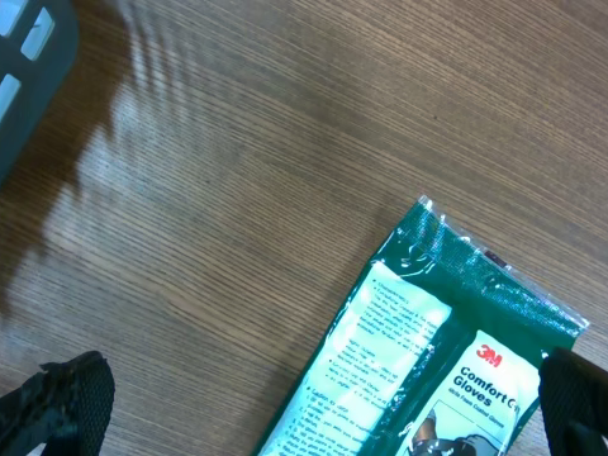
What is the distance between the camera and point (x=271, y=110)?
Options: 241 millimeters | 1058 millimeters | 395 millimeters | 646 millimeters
241 millimeters
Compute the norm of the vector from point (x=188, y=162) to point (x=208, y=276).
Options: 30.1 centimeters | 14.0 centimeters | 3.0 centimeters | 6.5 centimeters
6.5 centimeters
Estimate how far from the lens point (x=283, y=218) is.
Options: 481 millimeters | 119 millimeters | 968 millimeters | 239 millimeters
239 millimeters
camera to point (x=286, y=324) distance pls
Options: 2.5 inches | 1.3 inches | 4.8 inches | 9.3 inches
9.3 inches
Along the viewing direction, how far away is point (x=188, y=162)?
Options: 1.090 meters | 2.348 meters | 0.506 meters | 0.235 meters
0.235 meters
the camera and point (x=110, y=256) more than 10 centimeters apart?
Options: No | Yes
Yes
